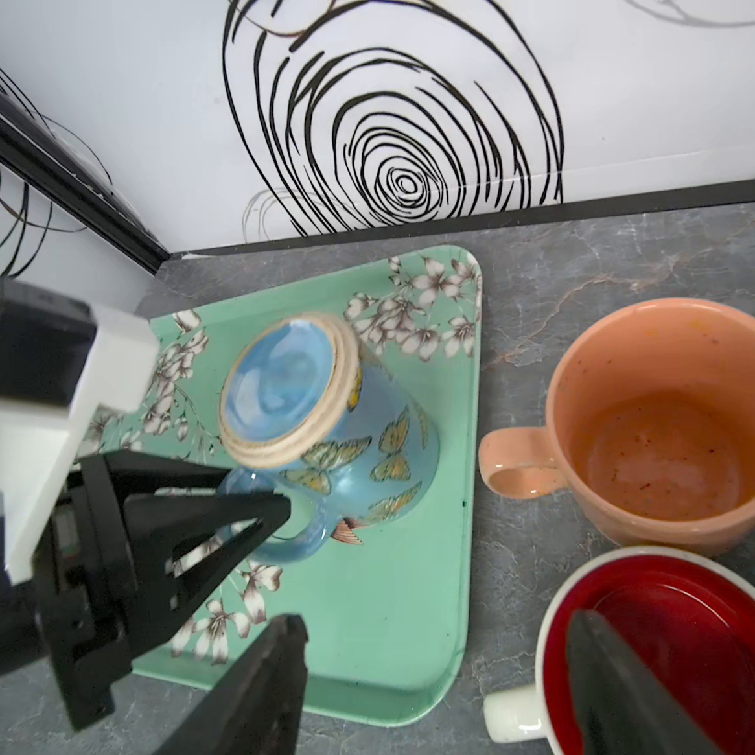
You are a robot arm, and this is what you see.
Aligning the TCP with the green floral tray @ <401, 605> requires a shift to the left.
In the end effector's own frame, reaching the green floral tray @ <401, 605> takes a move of 19 mm to the left, 142 mm down and 118 mm forward.
